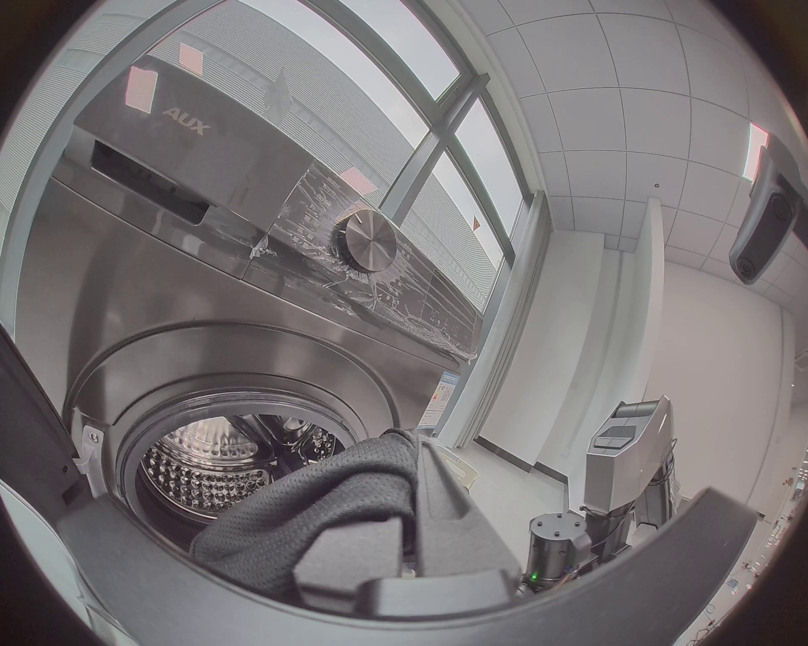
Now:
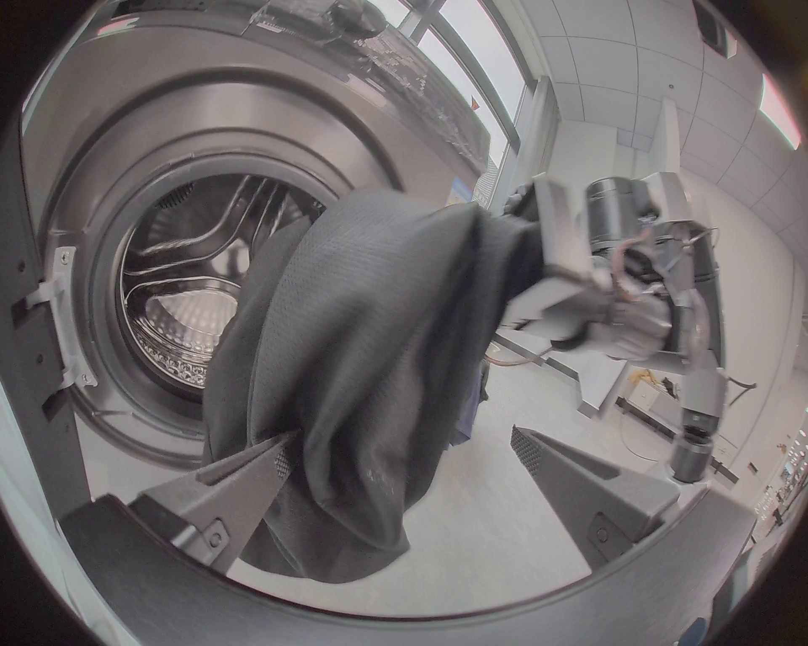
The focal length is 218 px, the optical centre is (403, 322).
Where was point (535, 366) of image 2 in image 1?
[523, 472]
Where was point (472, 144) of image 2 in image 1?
[464, 340]
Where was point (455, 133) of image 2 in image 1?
[448, 340]
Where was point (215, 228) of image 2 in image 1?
hidden
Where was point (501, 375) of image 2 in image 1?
[485, 486]
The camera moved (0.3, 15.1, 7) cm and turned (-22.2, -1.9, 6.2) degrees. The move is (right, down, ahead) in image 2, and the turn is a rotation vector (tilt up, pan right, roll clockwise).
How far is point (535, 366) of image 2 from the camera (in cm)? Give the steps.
Same point in image 1: (523, 472)
Lens distortion: too large to triangulate
Estimated depth ≈ 200.5 cm
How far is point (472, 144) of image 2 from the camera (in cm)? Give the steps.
Same point in image 1: (464, 340)
Lens distortion: too large to triangulate
Estimated depth ≈ 26.1 cm
